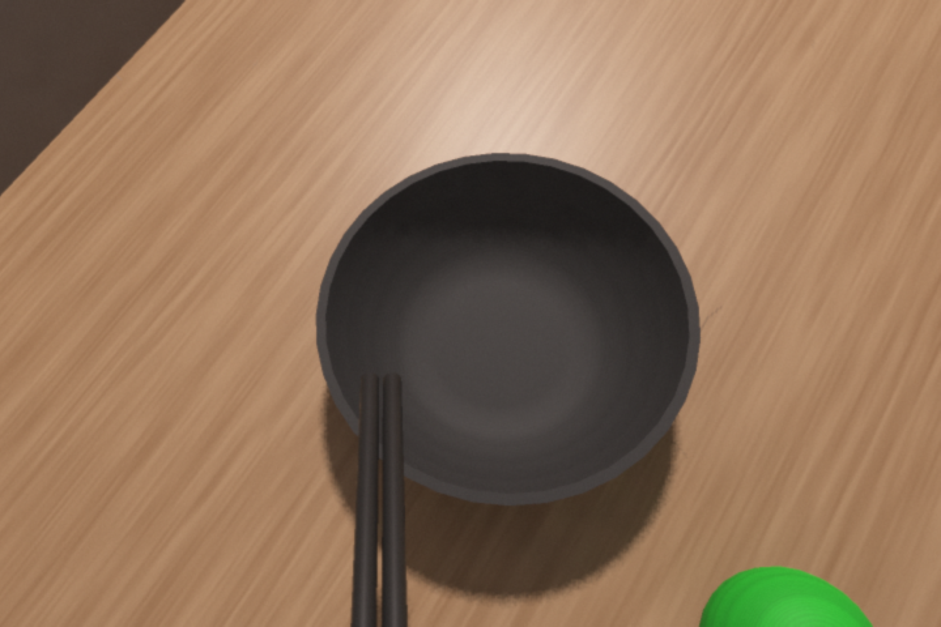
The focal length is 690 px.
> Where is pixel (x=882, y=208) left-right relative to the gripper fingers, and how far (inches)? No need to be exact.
Roughly 7 inches right.
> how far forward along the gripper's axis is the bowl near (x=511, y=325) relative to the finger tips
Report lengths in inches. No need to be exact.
The bowl near (x=511, y=325): 2 inches.
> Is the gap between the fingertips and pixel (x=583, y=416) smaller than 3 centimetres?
Nope
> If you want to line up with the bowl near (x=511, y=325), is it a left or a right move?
My answer: right.
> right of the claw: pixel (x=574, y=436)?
Yep
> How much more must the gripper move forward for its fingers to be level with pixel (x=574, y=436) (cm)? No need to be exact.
Roughly 2 centimetres.
